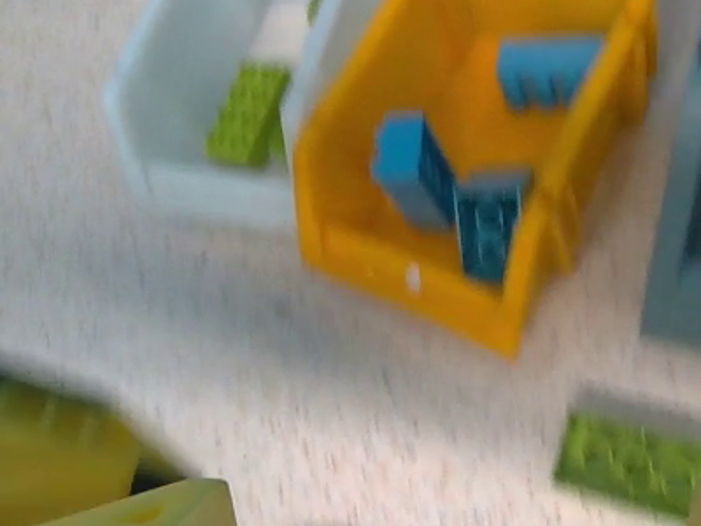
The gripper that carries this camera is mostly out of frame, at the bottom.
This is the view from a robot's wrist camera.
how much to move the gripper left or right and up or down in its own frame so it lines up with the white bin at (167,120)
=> The alignment correction needed for the white bin at (167,120) in the tool frame is 16.4 cm to the left and 3.0 cm down.
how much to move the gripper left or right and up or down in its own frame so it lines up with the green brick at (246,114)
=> It's 12.0 cm to the left and 2.8 cm down.
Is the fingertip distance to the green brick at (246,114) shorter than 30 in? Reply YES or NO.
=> YES
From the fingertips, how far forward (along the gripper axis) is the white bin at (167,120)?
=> Estimated 31.5 cm.
